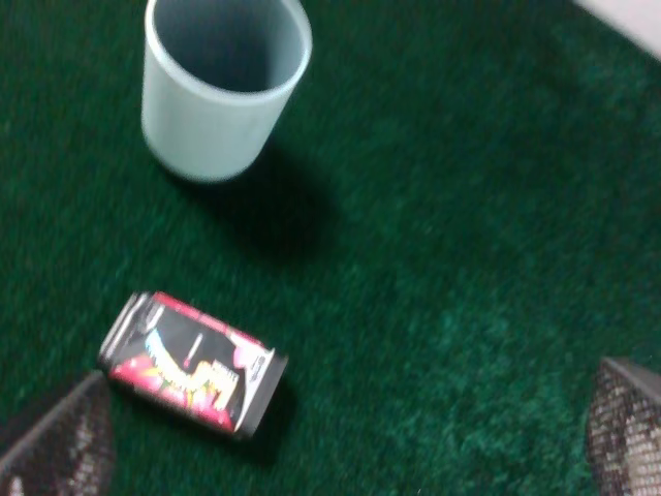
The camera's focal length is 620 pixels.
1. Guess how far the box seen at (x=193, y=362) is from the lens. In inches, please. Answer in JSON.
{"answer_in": 11.1}
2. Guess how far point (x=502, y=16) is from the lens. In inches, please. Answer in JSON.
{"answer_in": 18.7}
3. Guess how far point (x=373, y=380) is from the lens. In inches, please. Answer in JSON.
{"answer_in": 13.8}
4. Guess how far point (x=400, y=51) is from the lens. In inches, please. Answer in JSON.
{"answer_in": 17.1}
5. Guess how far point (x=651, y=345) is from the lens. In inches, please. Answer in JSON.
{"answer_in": 16.5}
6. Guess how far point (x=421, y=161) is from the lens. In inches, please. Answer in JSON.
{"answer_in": 16.1}
